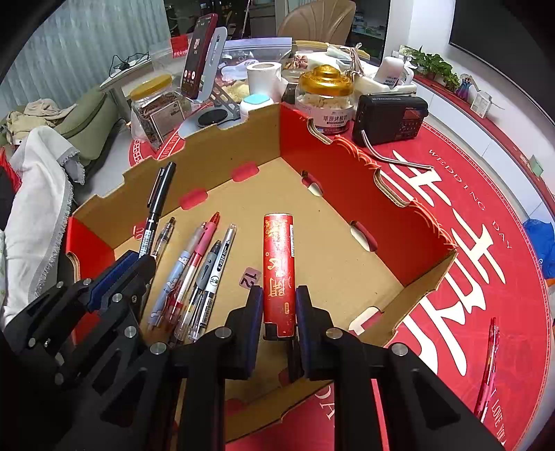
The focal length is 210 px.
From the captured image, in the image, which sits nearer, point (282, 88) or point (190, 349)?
point (190, 349)

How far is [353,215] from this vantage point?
0.723 ft

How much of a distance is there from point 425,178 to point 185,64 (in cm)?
47.0

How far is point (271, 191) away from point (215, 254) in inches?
4.17

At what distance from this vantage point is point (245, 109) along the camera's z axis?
30.5 cm

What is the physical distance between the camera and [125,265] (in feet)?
0.396

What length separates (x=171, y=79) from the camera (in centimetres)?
33.6

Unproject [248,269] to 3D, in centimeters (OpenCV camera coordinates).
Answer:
(-3.1, 3.3, 21.1)

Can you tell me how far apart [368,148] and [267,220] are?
0.246m

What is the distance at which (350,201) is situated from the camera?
21.2 centimetres

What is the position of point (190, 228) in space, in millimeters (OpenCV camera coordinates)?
(-106, -10, 239)

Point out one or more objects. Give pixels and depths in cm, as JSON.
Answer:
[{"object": "pens", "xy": [191, 270], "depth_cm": 20.3}, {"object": "red tube", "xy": [278, 271], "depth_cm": 12.2}]

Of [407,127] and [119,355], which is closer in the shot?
[119,355]

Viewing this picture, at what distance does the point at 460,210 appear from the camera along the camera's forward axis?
0.247 metres

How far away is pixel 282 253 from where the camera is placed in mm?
125

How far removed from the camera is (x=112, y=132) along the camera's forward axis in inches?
51.68

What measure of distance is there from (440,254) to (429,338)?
103 mm

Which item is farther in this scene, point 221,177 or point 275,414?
point 221,177
